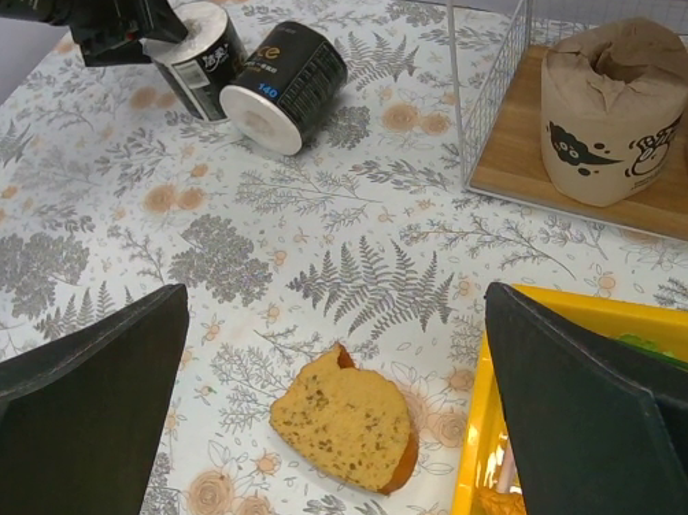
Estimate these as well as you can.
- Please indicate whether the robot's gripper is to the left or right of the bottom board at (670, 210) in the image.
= left
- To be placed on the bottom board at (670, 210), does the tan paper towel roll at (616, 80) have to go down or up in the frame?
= down
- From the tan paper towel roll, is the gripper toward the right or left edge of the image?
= left
